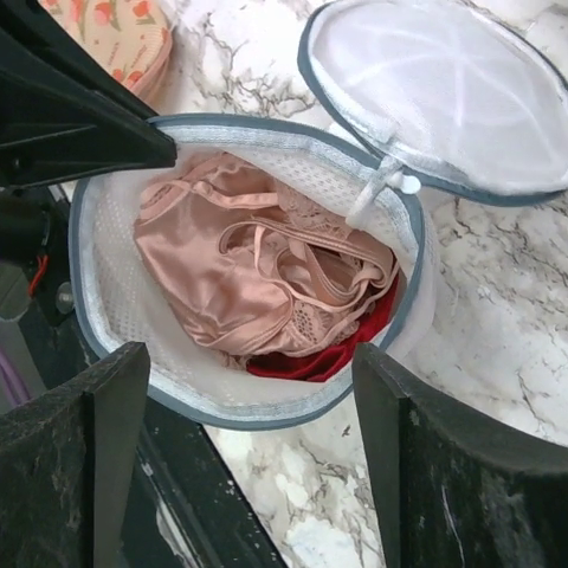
Moving the bag at x=453, y=103 away from the photo's centre by pulling: which side is the puller on, right or left? right
Suppose the image is mirrored so that its left and right trade places. Is the bag at x=453, y=103 then on the left or right side? left
